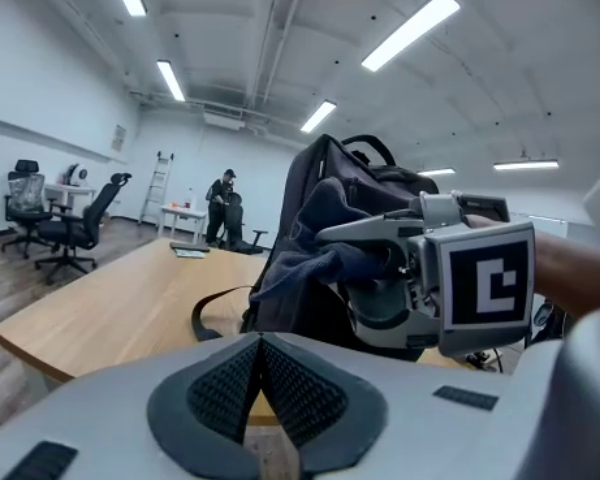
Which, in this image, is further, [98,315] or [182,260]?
[182,260]

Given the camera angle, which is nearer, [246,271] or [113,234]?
[246,271]

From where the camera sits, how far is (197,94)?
3.404 meters

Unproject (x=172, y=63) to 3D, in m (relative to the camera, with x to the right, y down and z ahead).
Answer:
(-2.132, -3.279, 2.330)

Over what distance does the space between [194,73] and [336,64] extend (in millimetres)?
2617

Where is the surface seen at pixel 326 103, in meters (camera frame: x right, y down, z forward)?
(0.469, -2.070, 2.690)

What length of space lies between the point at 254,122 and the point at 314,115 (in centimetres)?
162.6

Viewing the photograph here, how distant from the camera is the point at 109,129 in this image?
2522 millimetres

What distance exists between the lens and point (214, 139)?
413.5 centimetres

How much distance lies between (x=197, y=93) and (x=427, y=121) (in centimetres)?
497.4

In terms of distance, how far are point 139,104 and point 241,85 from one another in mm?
2670

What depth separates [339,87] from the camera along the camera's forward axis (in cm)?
319.2

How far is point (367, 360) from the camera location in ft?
0.268

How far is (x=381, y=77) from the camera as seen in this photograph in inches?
106.13

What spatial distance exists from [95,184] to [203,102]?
114.49 inches

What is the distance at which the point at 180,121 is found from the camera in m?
3.790

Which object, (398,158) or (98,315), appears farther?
(398,158)

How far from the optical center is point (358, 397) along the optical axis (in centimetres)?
6.0

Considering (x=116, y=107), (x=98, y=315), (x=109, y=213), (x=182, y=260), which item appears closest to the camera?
(x=98, y=315)

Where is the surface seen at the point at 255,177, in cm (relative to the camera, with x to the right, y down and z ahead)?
(-104.1, -152.9, 455.5)

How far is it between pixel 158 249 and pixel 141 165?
4814 millimetres

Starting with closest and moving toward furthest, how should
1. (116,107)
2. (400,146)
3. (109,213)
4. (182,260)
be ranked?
(182,260)
(116,107)
(109,213)
(400,146)

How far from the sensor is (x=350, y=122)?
433.6cm
